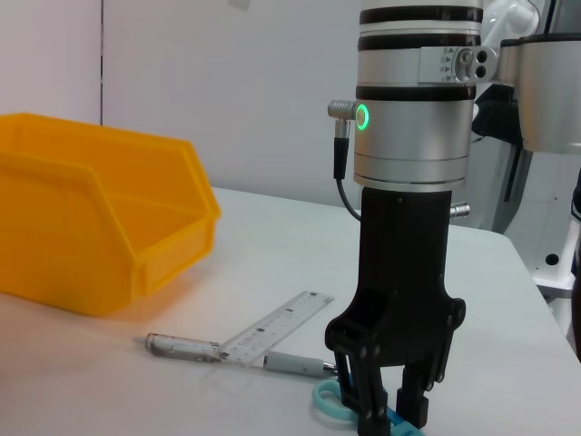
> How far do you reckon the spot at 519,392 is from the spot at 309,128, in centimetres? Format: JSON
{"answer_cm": 49.6}
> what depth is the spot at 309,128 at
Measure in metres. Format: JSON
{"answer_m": 0.791}
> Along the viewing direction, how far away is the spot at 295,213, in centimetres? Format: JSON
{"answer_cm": 72.9}
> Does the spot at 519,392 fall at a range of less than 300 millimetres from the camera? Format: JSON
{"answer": false}
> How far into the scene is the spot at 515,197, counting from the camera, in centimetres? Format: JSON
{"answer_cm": 190.3}
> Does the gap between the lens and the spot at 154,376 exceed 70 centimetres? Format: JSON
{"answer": false}
